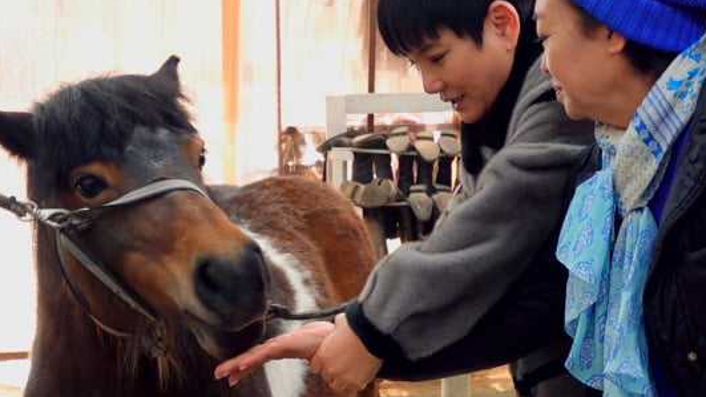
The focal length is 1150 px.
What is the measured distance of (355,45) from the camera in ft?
20.4

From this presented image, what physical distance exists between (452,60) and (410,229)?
306cm

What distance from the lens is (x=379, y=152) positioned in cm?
506

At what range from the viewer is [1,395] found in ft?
19.7

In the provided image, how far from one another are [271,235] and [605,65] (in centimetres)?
203

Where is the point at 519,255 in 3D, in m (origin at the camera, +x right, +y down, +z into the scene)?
(0.26, 0.09, 1.76)

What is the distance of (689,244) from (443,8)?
0.71 m

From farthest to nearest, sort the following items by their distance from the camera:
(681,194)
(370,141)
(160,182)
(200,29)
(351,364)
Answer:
(200,29) → (370,141) → (160,182) → (351,364) → (681,194)

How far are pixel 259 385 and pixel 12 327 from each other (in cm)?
398

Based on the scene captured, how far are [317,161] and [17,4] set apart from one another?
174cm

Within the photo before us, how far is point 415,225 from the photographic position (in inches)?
198

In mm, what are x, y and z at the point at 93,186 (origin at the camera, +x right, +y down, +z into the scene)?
(-515, -24, 2307)

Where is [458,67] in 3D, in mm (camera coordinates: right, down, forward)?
(183, -230, 1993)

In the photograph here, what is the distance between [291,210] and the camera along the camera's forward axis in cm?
372

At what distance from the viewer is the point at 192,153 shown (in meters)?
2.42

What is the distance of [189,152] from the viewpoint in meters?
2.41

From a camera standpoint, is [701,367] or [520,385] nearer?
[701,367]

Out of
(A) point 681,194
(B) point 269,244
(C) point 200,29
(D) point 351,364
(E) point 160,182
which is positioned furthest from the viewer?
(C) point 200,29

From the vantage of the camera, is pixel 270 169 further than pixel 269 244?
Yes

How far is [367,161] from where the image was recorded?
16.7ft

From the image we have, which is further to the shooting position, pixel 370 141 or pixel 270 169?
pixel 270 169

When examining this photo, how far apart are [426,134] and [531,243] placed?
359 cm

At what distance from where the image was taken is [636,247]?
1.53 metres
